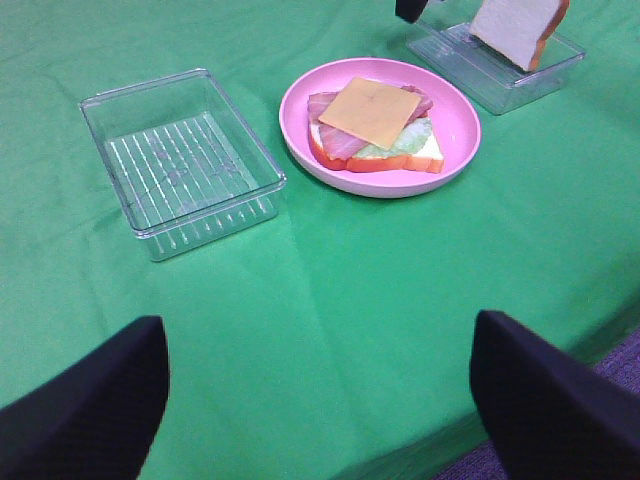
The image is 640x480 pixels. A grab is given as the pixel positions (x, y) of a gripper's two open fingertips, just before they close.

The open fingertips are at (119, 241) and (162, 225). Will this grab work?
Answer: No

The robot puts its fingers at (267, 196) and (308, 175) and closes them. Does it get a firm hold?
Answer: No

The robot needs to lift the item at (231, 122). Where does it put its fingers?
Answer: [[223, 153], [263, 135]]

